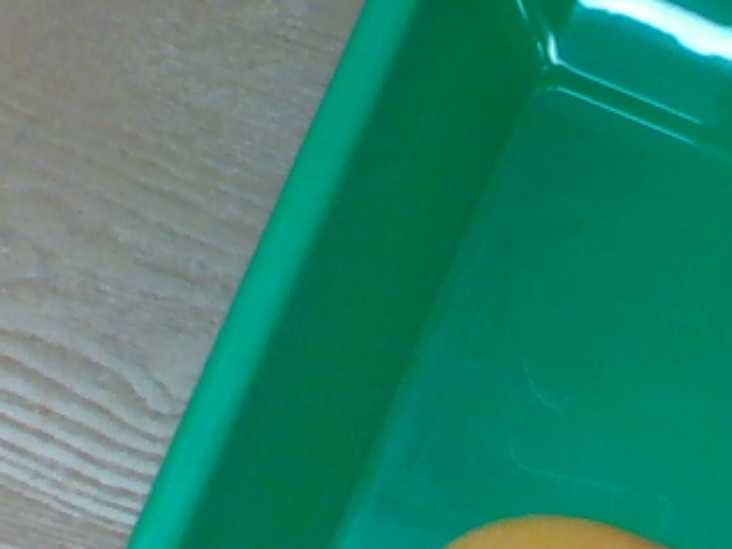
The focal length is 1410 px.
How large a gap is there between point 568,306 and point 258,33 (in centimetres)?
13.4

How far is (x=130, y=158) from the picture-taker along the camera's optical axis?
473 mm

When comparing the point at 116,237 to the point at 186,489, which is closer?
the point at 186,489

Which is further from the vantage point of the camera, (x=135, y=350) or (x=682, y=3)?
(x=135, y=350)

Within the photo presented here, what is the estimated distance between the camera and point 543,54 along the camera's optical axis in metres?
0.425

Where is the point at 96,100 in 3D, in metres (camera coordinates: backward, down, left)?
(-0.474, -0.057, 0.087)

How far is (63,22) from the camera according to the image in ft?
1.559

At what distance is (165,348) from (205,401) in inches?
5.70

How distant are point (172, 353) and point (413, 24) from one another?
18.6cm

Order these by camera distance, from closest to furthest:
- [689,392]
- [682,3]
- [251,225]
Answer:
[682,3] → [689,392] → [251,225]

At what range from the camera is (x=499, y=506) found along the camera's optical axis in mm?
448

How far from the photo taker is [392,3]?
321 millimetres

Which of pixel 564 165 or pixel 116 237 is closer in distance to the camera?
pixel 564 165

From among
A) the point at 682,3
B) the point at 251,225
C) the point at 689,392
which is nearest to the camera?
the point at 682,3

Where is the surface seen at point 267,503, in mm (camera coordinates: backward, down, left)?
(-383, 61, 26)

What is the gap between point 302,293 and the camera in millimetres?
337

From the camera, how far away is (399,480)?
45.3 centimetres

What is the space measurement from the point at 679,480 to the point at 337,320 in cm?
13.7

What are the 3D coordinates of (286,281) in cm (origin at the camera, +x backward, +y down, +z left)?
(-32.8, 0.2, 1.8)

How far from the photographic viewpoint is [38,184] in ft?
1.573

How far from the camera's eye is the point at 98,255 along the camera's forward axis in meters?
0.477

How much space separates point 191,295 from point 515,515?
12.7 centimetres

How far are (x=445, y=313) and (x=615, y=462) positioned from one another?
71mm
